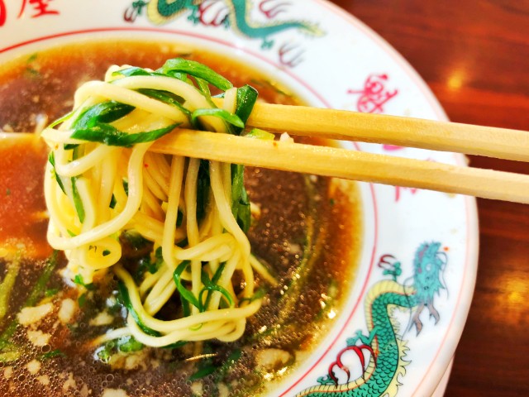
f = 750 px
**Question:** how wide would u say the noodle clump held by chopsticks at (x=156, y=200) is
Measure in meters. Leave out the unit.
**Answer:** 0.061

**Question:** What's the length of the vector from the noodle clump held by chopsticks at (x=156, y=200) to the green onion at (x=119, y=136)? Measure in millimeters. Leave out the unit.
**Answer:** 28

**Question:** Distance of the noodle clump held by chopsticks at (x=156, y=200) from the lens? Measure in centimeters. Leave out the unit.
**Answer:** 19.8

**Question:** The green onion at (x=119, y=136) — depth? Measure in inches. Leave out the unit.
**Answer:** 6.9

